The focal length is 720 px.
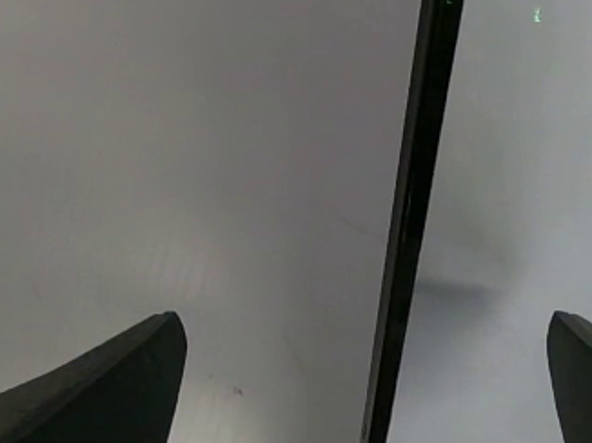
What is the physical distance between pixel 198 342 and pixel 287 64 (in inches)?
4.41

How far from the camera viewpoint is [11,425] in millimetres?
91

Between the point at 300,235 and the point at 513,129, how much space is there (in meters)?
0.156

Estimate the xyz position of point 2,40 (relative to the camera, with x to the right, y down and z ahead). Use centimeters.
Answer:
(-10.0, -6.2, 25.9)

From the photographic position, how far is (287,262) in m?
0.282

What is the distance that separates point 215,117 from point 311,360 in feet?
0.335

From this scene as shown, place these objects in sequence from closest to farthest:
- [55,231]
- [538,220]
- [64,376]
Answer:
1. [64,376]
2. [538,220]
3. [55,231]

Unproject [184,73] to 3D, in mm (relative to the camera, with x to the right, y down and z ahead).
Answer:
(-41, -55, 272)

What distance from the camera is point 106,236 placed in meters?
0.267

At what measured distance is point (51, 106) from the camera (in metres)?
0.262

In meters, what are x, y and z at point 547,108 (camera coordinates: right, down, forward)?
(0.048, -0.022, 0.133)

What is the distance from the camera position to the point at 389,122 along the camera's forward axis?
11.43 inches

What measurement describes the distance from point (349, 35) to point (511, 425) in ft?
0.541

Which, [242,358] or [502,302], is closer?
[502,302]

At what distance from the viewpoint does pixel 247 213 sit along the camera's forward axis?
278 millimetres

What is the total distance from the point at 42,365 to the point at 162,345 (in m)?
0.138

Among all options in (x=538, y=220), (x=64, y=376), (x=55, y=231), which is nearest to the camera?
(x=64, y=376)

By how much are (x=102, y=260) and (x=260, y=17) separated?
0.357 feet

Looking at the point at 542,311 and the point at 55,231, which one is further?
the point at 55,231

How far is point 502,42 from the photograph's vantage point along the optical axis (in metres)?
0.121

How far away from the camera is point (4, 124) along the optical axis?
0.850ft

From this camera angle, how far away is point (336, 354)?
288 mm

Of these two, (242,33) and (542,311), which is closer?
(542,311)
